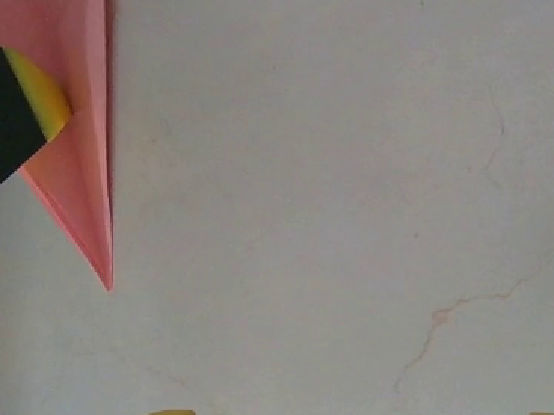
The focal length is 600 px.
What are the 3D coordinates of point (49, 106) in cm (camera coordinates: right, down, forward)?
(-8.4, -3.8, 23.5)

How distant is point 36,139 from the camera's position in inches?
8.91

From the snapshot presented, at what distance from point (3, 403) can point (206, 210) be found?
0.20 metres

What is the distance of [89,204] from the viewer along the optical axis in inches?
10.31

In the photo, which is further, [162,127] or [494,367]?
[162,127]

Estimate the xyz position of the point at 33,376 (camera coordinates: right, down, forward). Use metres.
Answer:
(-0.122, 0.086, 0.315)

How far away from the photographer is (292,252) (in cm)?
19.4

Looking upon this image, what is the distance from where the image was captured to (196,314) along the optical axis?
229 millimetres

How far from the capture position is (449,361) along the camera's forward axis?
16.3cm

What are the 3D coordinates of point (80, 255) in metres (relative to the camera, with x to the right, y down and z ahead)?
(-0.085, 0.022, 0.272)

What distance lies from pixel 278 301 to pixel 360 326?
0.106 feet

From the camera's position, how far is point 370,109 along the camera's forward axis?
16.9 centimetres

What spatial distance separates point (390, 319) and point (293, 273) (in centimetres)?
3.7

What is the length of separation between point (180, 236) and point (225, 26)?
0.08 meters

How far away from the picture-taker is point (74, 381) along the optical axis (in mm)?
292

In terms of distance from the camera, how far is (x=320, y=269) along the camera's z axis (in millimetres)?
188

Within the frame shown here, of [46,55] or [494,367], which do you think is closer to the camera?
[494,367]

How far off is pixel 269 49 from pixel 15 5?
14.2 centimetres

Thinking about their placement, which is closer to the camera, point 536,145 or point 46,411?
point 536,145

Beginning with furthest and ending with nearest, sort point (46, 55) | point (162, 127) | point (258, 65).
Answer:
1. point (46, 55)
2. point (162, 127)
3. point (258, 65)

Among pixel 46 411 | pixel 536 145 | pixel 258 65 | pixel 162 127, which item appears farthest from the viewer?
pixel 46 411

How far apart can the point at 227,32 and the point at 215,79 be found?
16 millimetres

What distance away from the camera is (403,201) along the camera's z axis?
0.17 m
